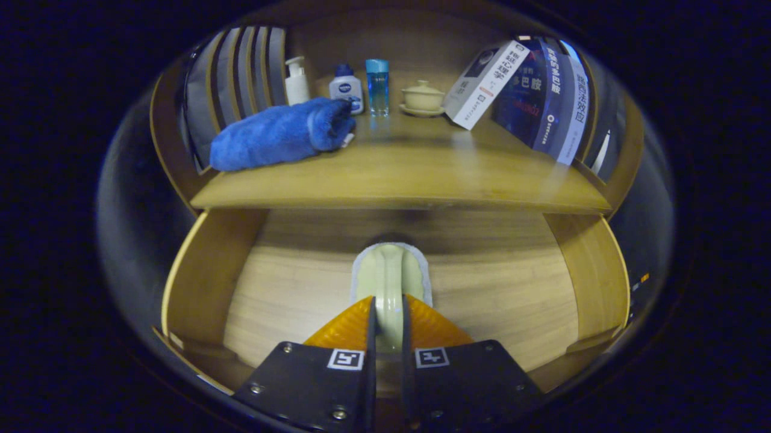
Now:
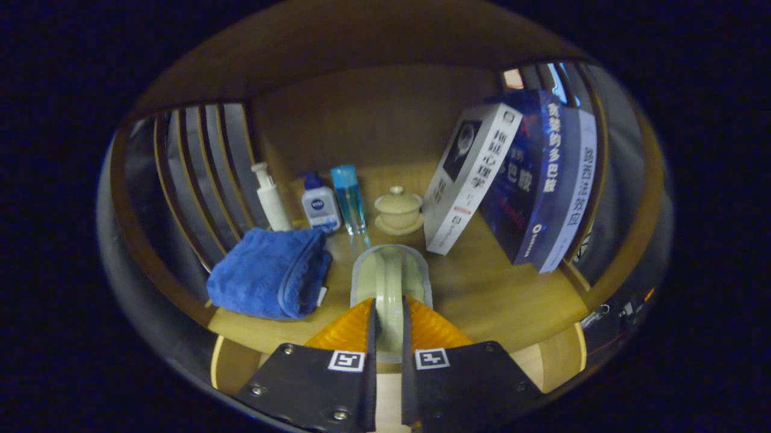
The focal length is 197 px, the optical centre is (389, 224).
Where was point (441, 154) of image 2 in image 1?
[463, 70]
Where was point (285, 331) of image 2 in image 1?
[299, 169]
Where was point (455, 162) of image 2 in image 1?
[477, 69]
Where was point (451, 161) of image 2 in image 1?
[473, 70]
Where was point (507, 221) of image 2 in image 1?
[523, 116]
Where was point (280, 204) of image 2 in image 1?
[306, 89]
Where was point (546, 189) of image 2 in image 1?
[553, 89]
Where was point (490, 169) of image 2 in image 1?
[507, 70]
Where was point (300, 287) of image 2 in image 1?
[331, 117]
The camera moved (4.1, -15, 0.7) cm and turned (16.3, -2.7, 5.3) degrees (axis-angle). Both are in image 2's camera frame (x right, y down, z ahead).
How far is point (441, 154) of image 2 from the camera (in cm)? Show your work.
In image 1: (463, 70)
Lens distortion: too large to triangulate
Depth by eye ≈ 35.6 cm
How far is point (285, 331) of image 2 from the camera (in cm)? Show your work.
In image 1: (299, 169)
Lens distortion: too large to triangulate
Depth by eye ≈ 18.0 cm
